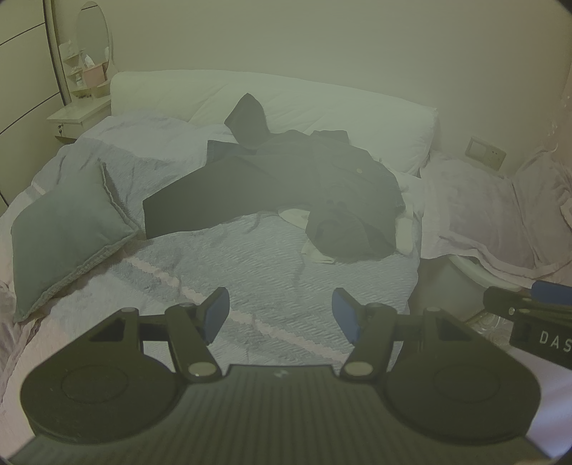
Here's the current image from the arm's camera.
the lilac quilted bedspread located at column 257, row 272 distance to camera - 0.57 meters
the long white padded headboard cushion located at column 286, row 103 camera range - 0.78 meters
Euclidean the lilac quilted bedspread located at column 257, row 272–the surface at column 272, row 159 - 0.29 meters
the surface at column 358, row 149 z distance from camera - 0.65 meters
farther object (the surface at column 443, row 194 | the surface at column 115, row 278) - The surface at column 443, row 194
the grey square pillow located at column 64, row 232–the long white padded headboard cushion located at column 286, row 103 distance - 0.73 meters
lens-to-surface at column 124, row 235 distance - 0.54 meters
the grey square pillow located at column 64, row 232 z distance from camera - 0.48 meters
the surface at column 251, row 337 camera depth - 0.46 meters
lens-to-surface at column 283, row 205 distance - 0.66 meters
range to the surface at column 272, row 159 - 0.66 meters
